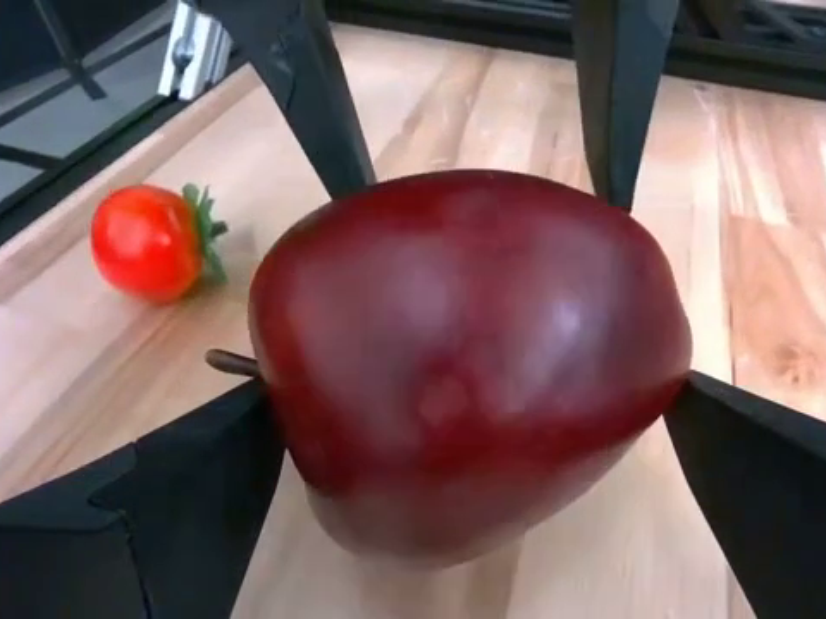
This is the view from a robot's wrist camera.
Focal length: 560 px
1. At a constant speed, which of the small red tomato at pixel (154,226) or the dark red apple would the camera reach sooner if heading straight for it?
The dark red apple
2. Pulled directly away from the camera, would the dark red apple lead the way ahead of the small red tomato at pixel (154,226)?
No
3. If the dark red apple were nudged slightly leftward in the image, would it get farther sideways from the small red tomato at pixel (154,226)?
No
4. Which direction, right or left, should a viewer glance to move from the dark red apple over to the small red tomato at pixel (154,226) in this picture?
Left
